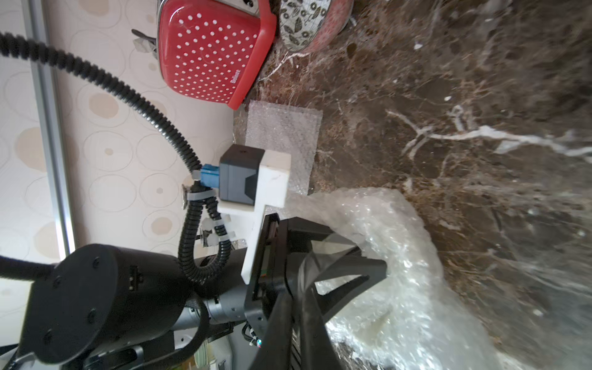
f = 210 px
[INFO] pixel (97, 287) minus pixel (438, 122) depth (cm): -6.6
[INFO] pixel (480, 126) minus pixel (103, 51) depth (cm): -35.7
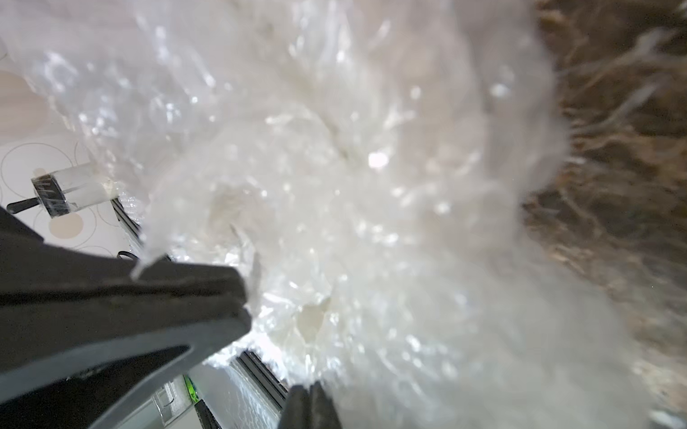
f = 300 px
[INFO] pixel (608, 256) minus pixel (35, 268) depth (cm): 3.4
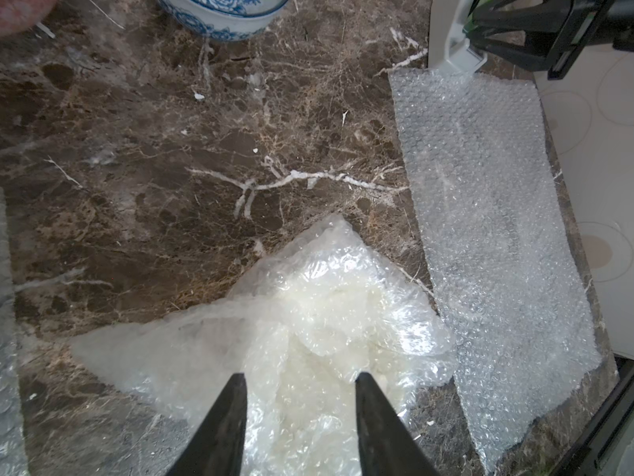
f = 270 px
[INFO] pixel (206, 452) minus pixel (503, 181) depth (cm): -31.3
